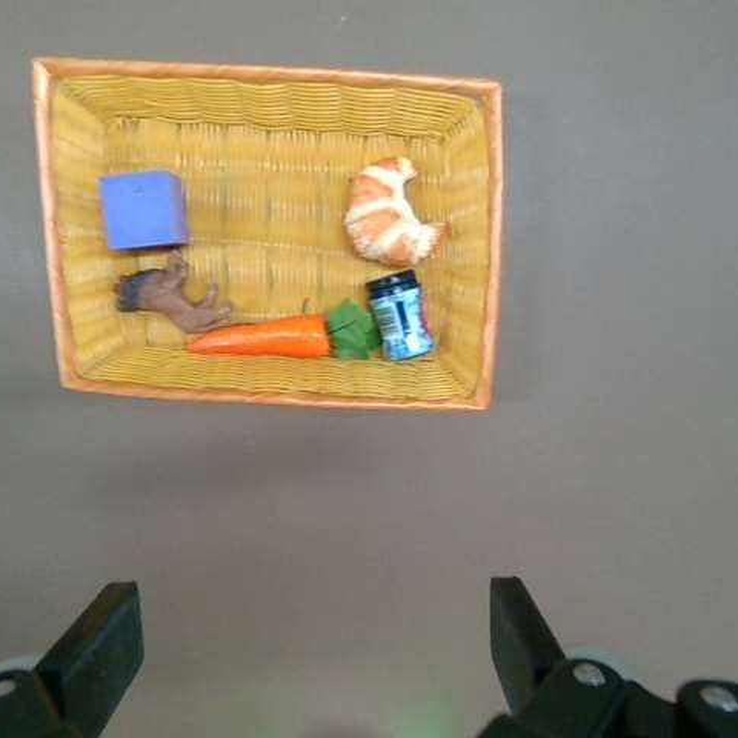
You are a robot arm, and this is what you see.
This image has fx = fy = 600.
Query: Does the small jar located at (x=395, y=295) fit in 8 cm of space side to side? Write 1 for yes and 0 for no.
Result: 1
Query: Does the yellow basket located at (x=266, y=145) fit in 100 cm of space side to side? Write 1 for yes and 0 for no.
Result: 1
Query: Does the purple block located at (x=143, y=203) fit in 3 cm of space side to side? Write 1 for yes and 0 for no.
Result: 0
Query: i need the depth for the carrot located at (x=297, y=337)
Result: 56.0 cm from the camera.
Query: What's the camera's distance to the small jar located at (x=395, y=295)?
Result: That's 54.1 cm.
